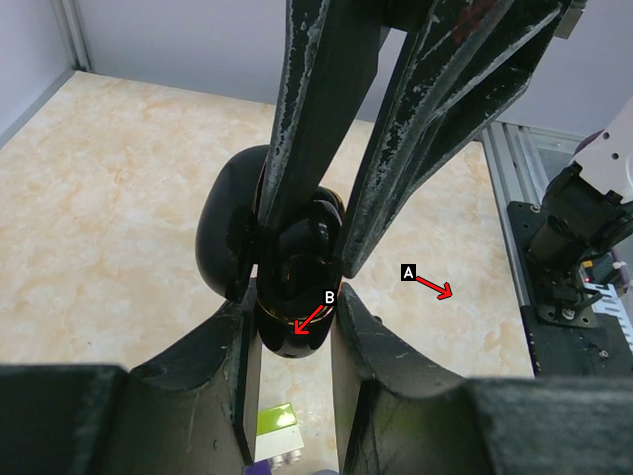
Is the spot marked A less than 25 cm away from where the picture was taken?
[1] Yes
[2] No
2
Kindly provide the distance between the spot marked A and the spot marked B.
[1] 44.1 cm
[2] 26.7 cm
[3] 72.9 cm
1
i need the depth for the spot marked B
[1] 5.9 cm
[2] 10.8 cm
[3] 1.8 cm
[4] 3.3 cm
2
